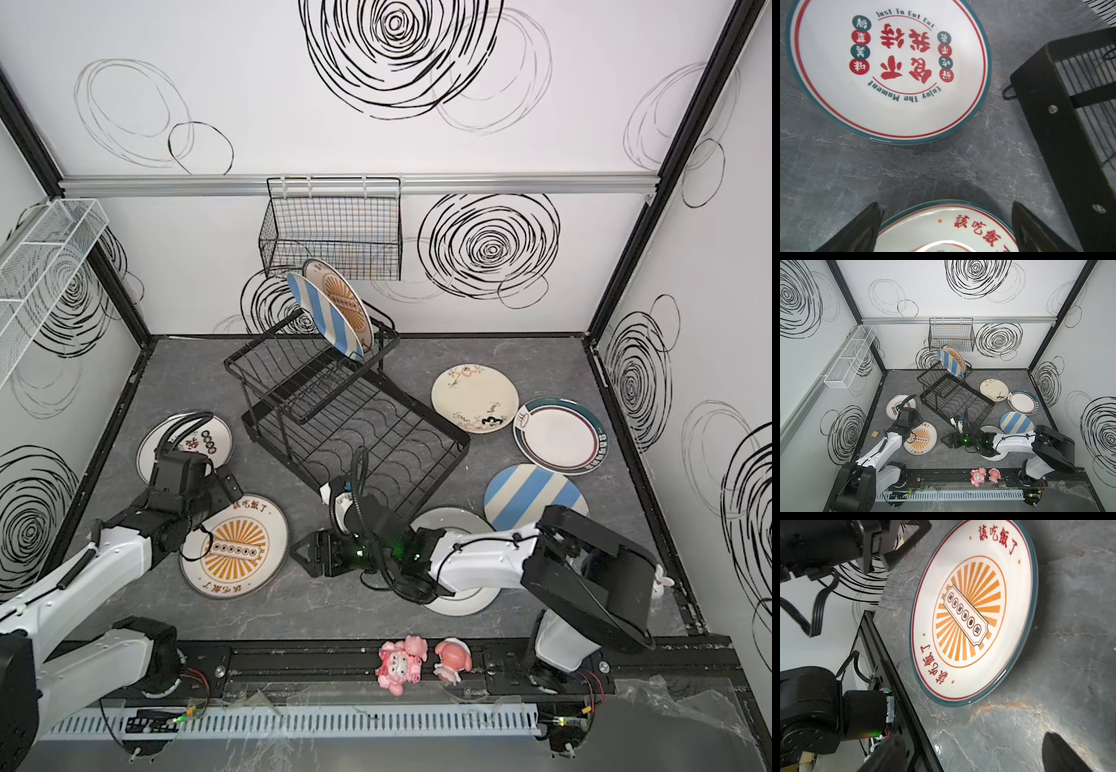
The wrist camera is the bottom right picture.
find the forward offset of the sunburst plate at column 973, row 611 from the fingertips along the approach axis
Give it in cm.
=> Still 15.6 cm.
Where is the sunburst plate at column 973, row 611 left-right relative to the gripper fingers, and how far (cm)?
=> 0.3 cm right, roughly.
